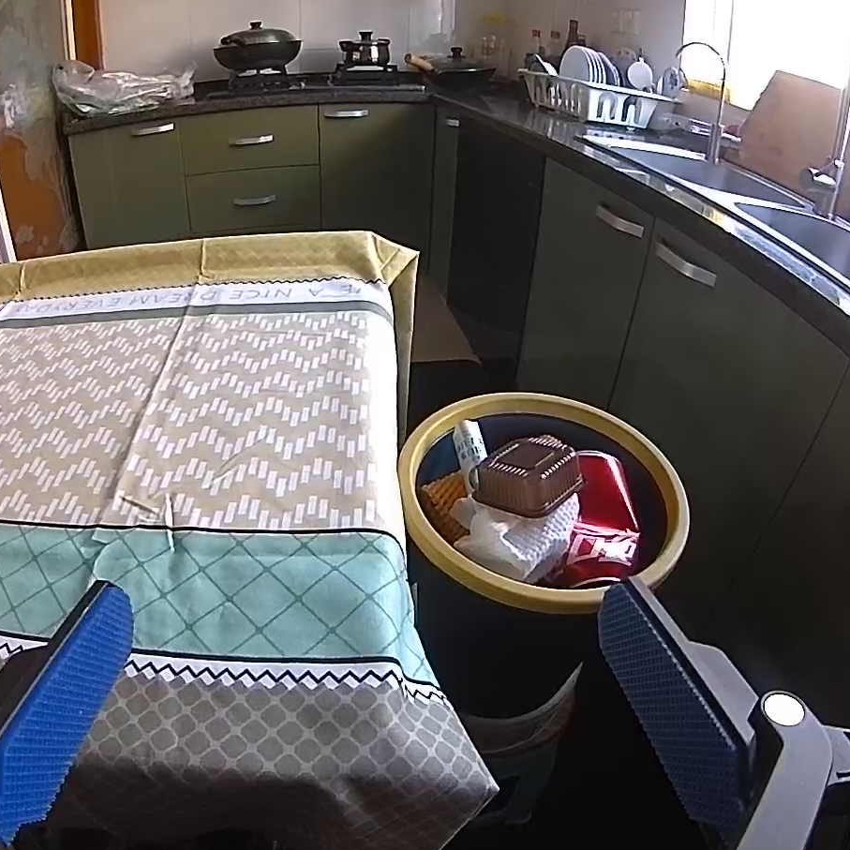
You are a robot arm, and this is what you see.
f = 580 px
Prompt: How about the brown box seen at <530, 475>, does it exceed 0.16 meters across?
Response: nope

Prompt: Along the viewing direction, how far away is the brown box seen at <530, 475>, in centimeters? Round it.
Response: around 38 centimeters

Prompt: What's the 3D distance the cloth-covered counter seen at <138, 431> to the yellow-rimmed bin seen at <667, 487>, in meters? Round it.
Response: around 0.41 meters

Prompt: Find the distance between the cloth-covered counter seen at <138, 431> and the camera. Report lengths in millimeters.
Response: around 396 millimeters

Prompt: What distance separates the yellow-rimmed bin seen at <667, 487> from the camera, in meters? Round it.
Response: around 0.41 meters

